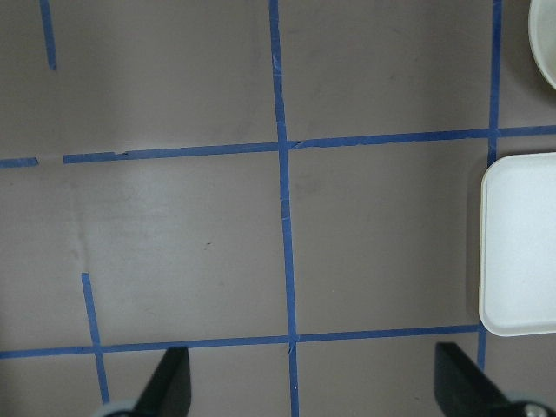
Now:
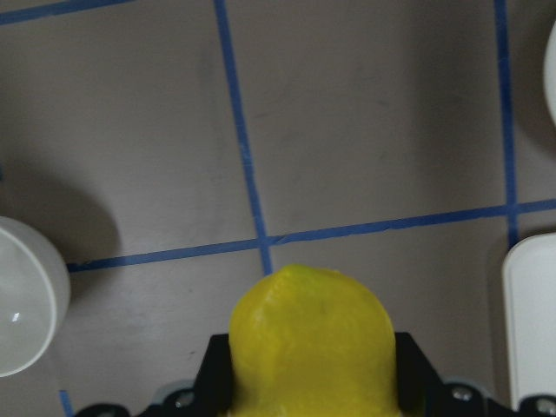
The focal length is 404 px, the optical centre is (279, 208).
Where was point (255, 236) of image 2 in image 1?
[277, 140]
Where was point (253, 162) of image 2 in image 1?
[281, 72]
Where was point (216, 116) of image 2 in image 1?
[254, 28]
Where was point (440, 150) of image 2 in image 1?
[439, 76]
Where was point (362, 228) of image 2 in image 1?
[369, 139]
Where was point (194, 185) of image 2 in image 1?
[228, 88]
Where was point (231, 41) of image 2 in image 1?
out of view
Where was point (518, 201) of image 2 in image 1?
[498, 127]
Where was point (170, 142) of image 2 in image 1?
[211, 47]
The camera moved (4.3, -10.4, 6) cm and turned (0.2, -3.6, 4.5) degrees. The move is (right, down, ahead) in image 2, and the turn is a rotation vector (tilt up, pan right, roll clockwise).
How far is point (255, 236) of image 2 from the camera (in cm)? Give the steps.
Same point in image 1: (277, 140)
Lens distortion: small
With the camera's turn undone = (277, 140) rotated by (-0.2, 3.6, -4.5) degrees = (297, 141)
Shift in y = 141 − 236 = -95 px
Pixels from centre = 141 − 208 = -67 px
Depth = (focal length × move down − pixels from centre × move ahead) / shift = (404 × (-10.4) − (-67) × 6) / (-95) = (-4201.6 − (-402)) / (-95) = -3799.6 / (-95) = 40.0 cm
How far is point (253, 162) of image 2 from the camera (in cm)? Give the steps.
Same point in image 1: (281, 72)
Lens distortion: small
With the camera's turn undone = (281, 72) rotated by (-0.2, 3.6, -4.5) degrees = (296, 73)
Shift in y = 73 − 162 = -89 px
Pixels from centre = 73 − 208 = -135 px
Depth = (focal length × move down − pixels from centre × move ahead) / shift = (404 × (-10.4) − (-135) × 6) / (-89) = (-4201.6 − (-810)) / (-89) = -3391.6 / (-89) = 38.1 cm
